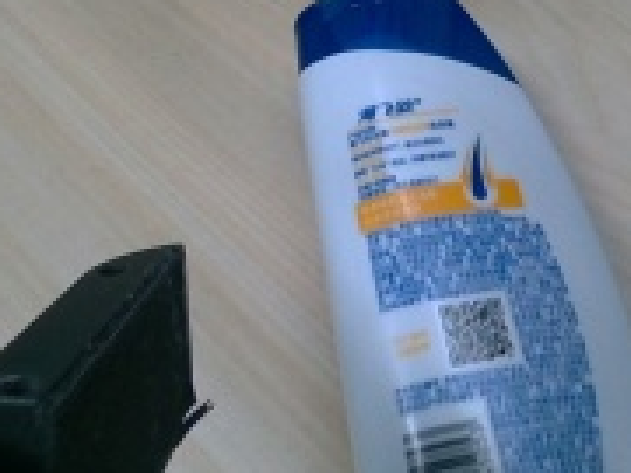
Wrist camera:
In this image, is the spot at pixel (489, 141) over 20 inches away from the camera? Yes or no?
No.
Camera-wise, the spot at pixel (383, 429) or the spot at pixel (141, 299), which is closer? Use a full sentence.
In the comparison between the spot at pixel (383, 429) and the spot at pixel (141, 299), the closer to the camera is the spot at pixel (141, 299).
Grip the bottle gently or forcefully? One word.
Gently
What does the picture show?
A white bottle with a blue cap and a printed label lies on a light wood-grain surface, with a dark gripper part at the lower left.
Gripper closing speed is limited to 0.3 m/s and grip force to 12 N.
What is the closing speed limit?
The closing speed limit is 0.3 m/s.
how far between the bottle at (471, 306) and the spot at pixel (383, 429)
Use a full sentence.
The distance separating the bottle at (471, 306) and the spot at pixel (383, 429) is roughly 1.1 inches.
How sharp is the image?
Blurry and low resolution
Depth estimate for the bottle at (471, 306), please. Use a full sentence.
Looking through the camera, the bottle at (471, 306) is about 5.7 inches away.
